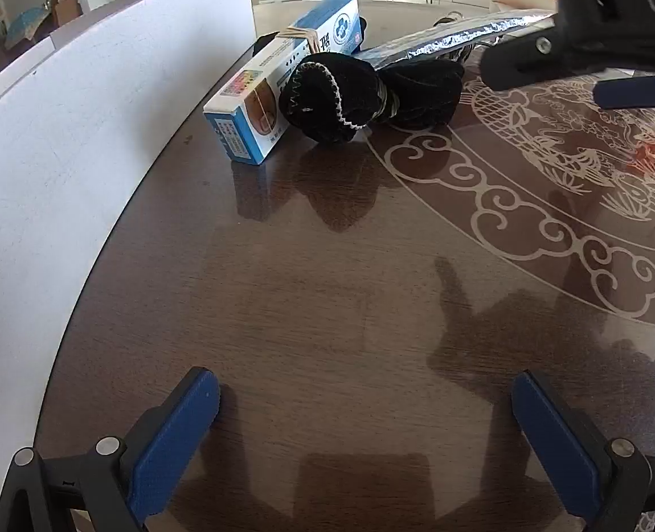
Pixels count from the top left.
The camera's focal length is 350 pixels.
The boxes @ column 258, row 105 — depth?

about 16.3 centimetres

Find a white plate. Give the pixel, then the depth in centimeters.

I can't find the white plate in this picture.

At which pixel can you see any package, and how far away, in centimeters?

column 457, row 39, 18.9 centimetres

